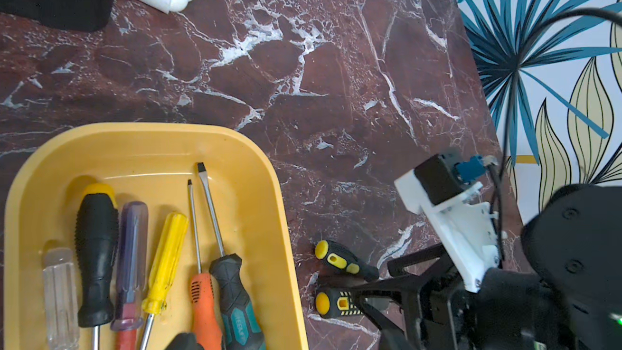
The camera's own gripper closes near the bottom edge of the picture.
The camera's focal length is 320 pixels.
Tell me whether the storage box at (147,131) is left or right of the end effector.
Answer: Left
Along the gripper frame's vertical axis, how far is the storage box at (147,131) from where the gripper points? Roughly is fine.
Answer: Up: 1 centimeter
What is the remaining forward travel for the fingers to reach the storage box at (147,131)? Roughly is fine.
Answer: 13 centimeters
